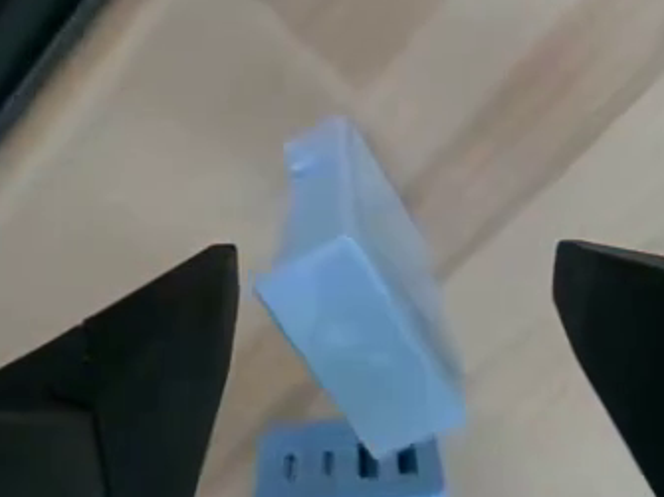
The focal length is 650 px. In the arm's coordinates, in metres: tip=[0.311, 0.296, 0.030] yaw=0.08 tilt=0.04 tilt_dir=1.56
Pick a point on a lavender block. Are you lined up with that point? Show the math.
Lavender block: at (351, 303)
Going straight down, the gripper lands at: (406, 273)
Error right in the image ≈ -0.009 m
Error up in the image ≈ 0.007 m (as if seen from straight overhead; perspective puts the point's pixel below the landing spot)
Image right, in the arm's axes = (cos(yaw), sin(yaw)) = (cos(0.08), sin(0.08)) = (0.997, 0.080)
Image up, in the arm's axes = (-sin(yaw), cos(yaw)) = (-0.080, 0.997)
Move = error right × image right + error up × image up = -0.009 × (0.997, 0.080) + 0.007 × (-0.080, 0.997) = (-0.010, 0.006) m
New position = tip + move = (0.311, 0.296) + (-0.010, 0.006) = (0.301, 0.302) m
Distance to move = √((-0.010)² + 0.006²) = 0.012 m
Lined up (within 0.02 m)? 0.012 < 0.02, so yes
